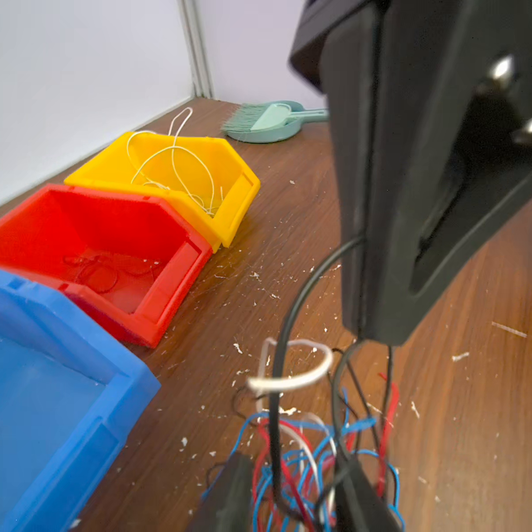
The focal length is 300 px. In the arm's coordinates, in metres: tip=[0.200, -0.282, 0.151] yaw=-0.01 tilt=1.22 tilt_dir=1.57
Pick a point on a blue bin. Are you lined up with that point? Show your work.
Blue bin: at (4, 396)
Where the gripper would land if it went straight down: (294, 523)
Gap right in the image ~ -0.244 m
Gap up in the image ~ 0.084 m
Image right, in the arm's axes = (cos(yaw), sin(yaw)) = (cos(-0.01), sin(-0.01)) = (1.000, -0.010)
Image up, in the arm's axes = (-sin(yaw), cos(yaw)) = (0.010, 1.000)
Move = gap right * image right + gap up * image up = -0.244 * (1.000, -0.010) + 0.084 * (0.010, 1.000) = (-0.243, 0.086) m
New position = tip + move = (0.200, -0.282) + (-0.243, 0.086) = (-0.043, -0.196) m
Distance to move = sqrt((-0.243)**2 + 0.086**2) = 0.258 m
Lined up (within 0.02 m)? 0.258 >= 0.02, so no
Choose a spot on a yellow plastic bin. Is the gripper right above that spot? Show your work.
Yellow plastic bin: at (107, 172)
Where the gripper would land if it went straight down: (294, 523)
Gap right in the image ~ -0.220 m
Gap up in the image ~ 0.320 m
Image right, in the arm's axes = (cos(yaw), sin(yaw)) = (cos(-0.01), sin(-0.01)) = (1.000, -0.010)
Image up, in the arm's axes = (-sin(yaw), cos(yaw)) = (0.010, 1.000)
Move = gap right * image right + gap up * image up = -0.220 * (1.000, -0.010) + 0.320 * (0.010, 1.000) = (-0.217, 0.322) m
New position = tip + move = (0.200, -0.282) + (-0.217, 0.322) = (-0.017, 0.040) m
Distance to move = sqrt((-0.217)**2 + 0.322**2) = 0.388 m
Lined up (within 0.02 m)? 0.388 >= 0.02, so no
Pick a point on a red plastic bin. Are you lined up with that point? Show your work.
Red plastic bin: at (111, 248)
Where the gripper would land if it went straight down: (294, 523)
Gap right in the image ~ -0.217 m
Gap up in the image ~ 0.253 m
Image right, in the arm's axes = (cos(yaw), sin(yaw)) = (cos(-0.01), sin(-0.01)) = (1.000, -0.010)
Image up, in the arm's axes = (-sin(yaw), cos(yaw)) = (0.010, 1.000)
Move = gap right * image right + gap up * image up = -0.217 * (1.000, -0.010) + 0.253 * (0.010, 1.000) = (-0.214, 0.255) m
New position = tip + move = (0.200, -0.282) + (-0.214, 0.255) = (-0.014, -0.027) m
Distance to move = sqrt((-0.214)**2 + 0.255**2) = 0.333 m
Lined up (within 0.02 m)? 0.333 >= 0.02, so no
